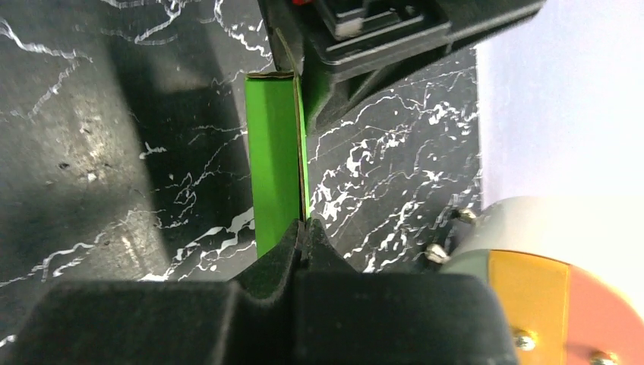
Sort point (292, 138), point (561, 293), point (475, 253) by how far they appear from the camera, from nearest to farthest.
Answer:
point (292, 138), point (561, 293), point (475, 253)

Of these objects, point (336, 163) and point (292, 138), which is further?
point (336, 163)

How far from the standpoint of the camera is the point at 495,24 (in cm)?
13.0

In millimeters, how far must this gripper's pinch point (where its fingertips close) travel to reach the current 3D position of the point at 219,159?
110

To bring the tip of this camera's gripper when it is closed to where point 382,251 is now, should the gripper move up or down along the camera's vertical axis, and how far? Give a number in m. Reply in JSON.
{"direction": "down", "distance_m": 0.062}

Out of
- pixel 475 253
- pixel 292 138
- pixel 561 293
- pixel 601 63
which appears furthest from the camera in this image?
pixel 601 63

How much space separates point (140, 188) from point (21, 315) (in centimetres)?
8.1

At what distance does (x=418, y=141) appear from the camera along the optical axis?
442mm

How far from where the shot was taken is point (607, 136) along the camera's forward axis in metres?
0.52

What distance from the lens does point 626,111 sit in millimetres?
490

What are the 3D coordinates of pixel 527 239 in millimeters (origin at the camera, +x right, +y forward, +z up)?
(248, 395, -65)

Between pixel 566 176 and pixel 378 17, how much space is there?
0.61 meters

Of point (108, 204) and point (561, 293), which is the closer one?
point (108, 204)

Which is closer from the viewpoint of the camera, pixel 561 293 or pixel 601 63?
pixel 561 293

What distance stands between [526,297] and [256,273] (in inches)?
16.11

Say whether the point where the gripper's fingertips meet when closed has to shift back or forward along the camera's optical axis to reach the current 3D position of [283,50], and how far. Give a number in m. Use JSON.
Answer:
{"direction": "forward", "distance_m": 0.041}

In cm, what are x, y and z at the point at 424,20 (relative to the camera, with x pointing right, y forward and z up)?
(3.6, 11.7, 5.9)

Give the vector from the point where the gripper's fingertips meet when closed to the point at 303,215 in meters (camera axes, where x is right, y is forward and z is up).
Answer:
(-0.001, 0.004, 0.004)

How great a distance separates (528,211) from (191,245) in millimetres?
447

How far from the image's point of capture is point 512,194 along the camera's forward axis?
0.64 metres

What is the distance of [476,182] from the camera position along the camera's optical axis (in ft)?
2.04

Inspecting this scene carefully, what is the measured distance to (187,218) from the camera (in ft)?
0.72

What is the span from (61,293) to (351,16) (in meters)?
0.10

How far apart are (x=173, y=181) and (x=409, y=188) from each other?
30.7 cm

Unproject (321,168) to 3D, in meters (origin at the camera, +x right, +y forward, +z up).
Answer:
(-0.001, 0.309, 0.016)

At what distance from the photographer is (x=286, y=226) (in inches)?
6.18

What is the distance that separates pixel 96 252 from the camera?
18.1cm
